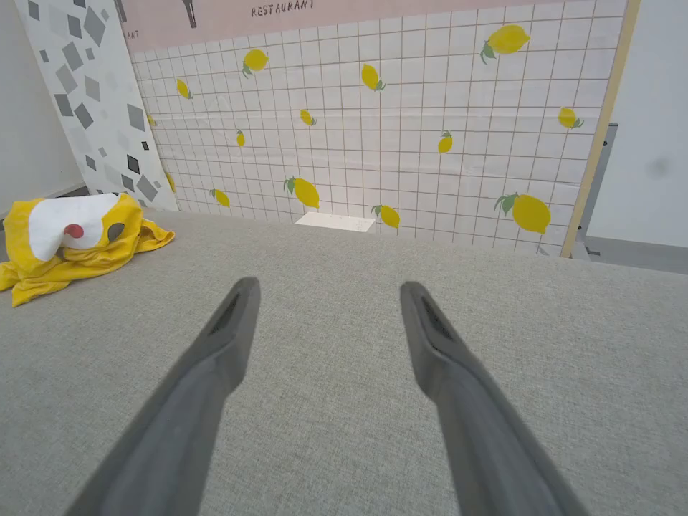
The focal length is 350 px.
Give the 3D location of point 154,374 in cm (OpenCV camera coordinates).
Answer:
(-14.4, 8.9, 25.6)

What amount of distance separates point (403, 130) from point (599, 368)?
700 mm

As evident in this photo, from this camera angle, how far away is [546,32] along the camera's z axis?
654mm

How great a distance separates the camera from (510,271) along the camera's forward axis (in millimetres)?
351

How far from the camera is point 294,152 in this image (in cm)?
97.0

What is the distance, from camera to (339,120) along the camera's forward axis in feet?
2.882

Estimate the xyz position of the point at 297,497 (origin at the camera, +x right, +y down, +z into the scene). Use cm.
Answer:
(-2.4, 12.7, 18.3)

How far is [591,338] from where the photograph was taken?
0.874 ft

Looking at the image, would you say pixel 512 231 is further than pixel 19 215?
Yes

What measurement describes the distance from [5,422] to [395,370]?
0.940 ft

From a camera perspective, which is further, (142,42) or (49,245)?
(142,42)

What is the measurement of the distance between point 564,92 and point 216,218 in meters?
0.682

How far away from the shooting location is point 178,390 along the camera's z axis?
0.205 feet

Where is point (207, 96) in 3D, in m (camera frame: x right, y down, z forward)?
(-0.392, -0.466, 0.977)

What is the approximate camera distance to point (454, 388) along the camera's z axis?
7.2cm

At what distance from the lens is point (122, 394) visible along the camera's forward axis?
0.243 metres

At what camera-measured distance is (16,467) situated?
203mm

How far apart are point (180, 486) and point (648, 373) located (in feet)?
0.955

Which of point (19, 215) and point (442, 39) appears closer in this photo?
point (19, 215)

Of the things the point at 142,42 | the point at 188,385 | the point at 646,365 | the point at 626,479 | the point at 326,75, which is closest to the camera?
the point at 188,385

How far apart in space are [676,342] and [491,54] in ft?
2.087

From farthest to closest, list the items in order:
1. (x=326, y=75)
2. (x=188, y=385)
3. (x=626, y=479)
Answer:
(x=326, y=75) → (x=626, y=479) → (x=188, y=385)

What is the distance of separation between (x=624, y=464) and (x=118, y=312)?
15.38 inches
